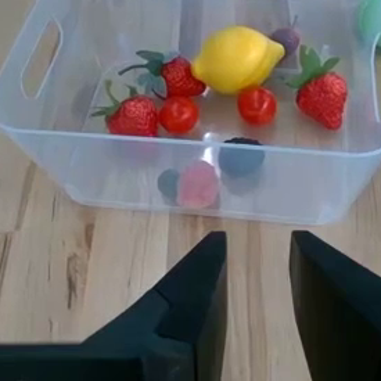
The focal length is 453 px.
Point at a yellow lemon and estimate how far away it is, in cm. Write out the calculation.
Position in the image: (237, 58)
Edge pixels: (218, 92), (255, 29)
Apparent size = √((255 - 218)² + (92 - 29)²) = 73 px
Actual size ≈ 4.5 cm
Distance from the camera = focal length × actual size / apparent size = 453 × 4.5 / 73 = 27.9 cm
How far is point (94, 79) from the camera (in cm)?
32.8
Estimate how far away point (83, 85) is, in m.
0.317
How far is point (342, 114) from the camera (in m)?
0.308
